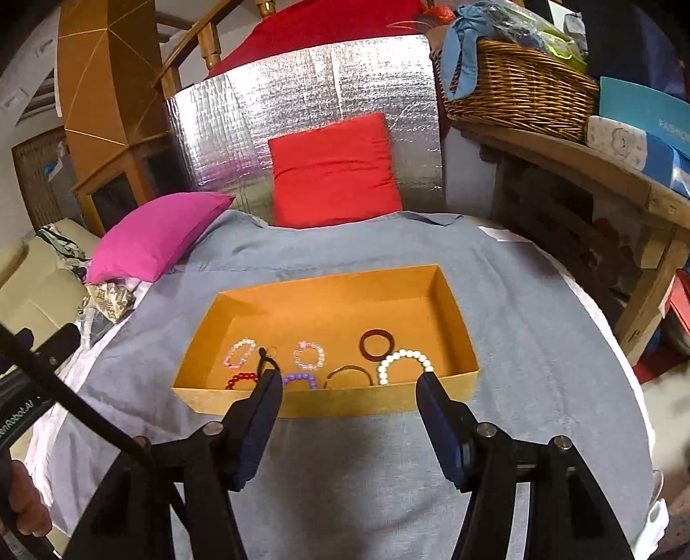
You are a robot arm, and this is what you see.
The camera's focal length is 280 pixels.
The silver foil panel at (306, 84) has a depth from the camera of 781mm.
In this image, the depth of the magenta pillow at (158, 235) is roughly 549mm.
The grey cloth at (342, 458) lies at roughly 247mm from the camera.
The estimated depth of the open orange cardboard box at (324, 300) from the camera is 442mm.
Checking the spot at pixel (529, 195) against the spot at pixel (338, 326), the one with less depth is the spot at pixel (338, 326).
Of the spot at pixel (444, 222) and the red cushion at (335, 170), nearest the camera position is the spot at pixel (444, 222).
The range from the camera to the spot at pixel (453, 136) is 878mm.
